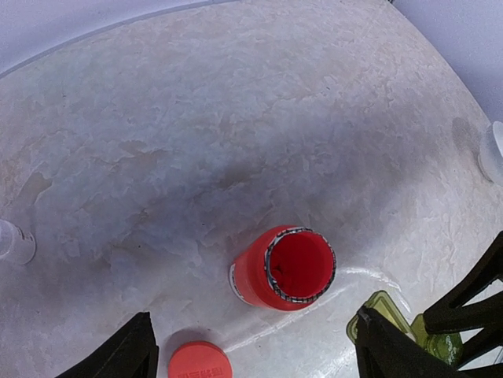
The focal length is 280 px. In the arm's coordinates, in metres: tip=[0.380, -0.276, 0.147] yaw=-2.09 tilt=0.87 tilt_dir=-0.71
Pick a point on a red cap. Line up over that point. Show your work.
Red cap: at (198, 358)
Spot straight below the gripper: (219, 312)
Gap right in the image: about -0.020 m
Gap up in the image: about -0.038 m
Image right, in the arm's axes = (cos(yaw), sin(yaw)) = (cos(-2.09), sin(-2.09)) = (-0.496, -0.868)
Image up, in the arm's axes = (-sin(yaw), cos(yaw)) = (0.868, -0.496)
Move = gap right * image right + gap up * image up = -0.020 * (-0.496, -0.868) + (-0.038) * (0.868, -0.496) = (-0.023, 0.036) m
New position = tip + move = (0.380, -0.276) + (-0.023, 0.036) = (0.357, -0.240) m
Distance to move = sqrt((-0.023)^2 + 0.036^2) = 0.043 m
Lined up to begin with (within 0.02 m)? 0.043 >= 0.02, so no
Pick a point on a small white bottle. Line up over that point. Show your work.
Small white bottle: at (18, 246)
Spot straight below the gripper: (219, 312)
Gap right in the image: about -0.176 m
Gap up in the image: about 0.036 m
Image right, in the arm's axes = (cos(yaw), sin(yaw)) = (cos(-2.09), sin(-2.09)) = (-0.496, -0.868)
Image up, in the arm's axes = (-sin(yaw), cos(yaw)) = (0.868, -0.496)
Move = gap right * image right + gap up * image up = -0.176 * (-0.496, -0.868) + 0.036 * (0.868, -0.496) = (0.119, 0.135) m
New position = tip + move = (0.380, -0.276) + (0.119, 0.135) = (0.499, -0.141) m
Distance to move = sqrt(0.119^2 + 0.135^2) = 0.180 m
Lined up to begin with (within 0.02 m)? 0.180 >= 0.02, so no
